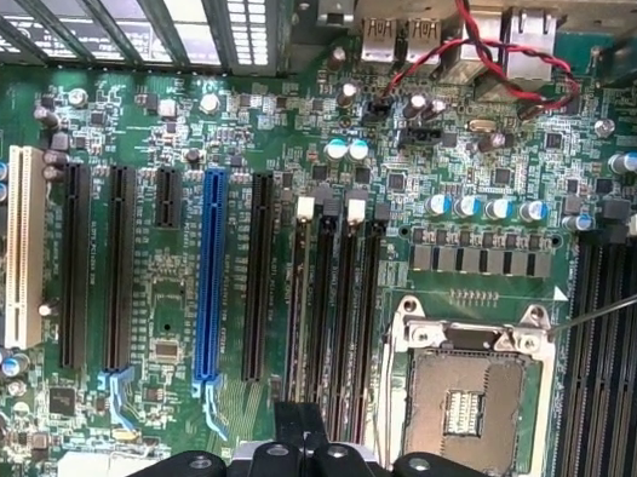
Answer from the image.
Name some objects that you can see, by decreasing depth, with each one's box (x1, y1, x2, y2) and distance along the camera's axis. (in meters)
cylindrical capacitor: [1, 354, 30, 377]; 0.210 m
black expansion slot: [59, 165, 92, 368]; 0.209 m
black expansion slot: [103, 166, 136, 370]; 0.204 m
black expansion slot: [242, 172, 274, 381]; 0.203 m
black expansion slot: [155, 167, 183, 229]; 0.203 m
cylindrical capacitor: [425, 194, 451, 215]; 0.201 m
cylindrical capacitor: [453, 196, 481, 218]; 0.200 m
cylindrical capacitor: [325, 139, 349, 161]; 0.200 m
cylindrical capacitor: [349, 139, 369, 163]; 0.199 m
cylindrical capacitor: [518, 201, 547, 223]; 0.199 m
cylindrical capacitor: [484, 199, 512, 220]; 0.199 m
cylindrical capacitor: [562, 214, 593, 232]; 0.199 m
cylindrical capacitor: [33, 107, 61, 128]; 0.199 m
white PCI slot: [5, 145, 46, 349]; 0.198 m
black expansion slot: [349, 220, 386, 443]; 0.198 m
cylindrical capacitor: [402, 94, 427, 120]; 0.194 m
cylindrical capacitor: [337, 82, 358, 108]; 0.194 m

